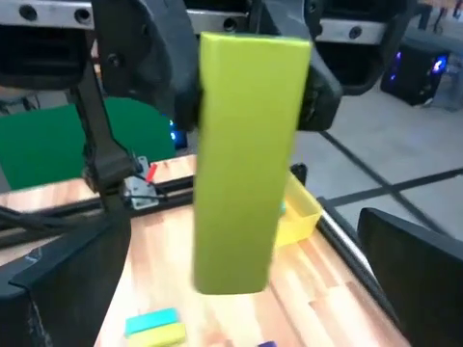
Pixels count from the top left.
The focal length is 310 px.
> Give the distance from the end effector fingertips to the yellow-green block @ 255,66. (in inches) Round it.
about 2 in
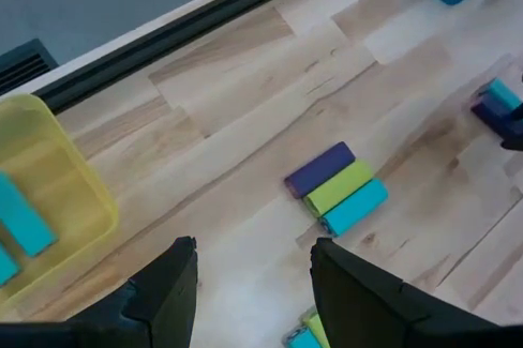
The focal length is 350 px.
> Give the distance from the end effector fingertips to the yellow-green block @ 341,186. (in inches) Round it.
about 10 in
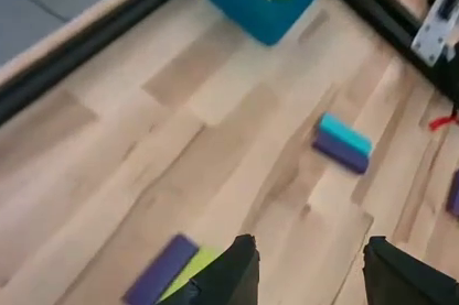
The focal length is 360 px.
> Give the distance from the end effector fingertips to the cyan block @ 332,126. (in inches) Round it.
about 14 in
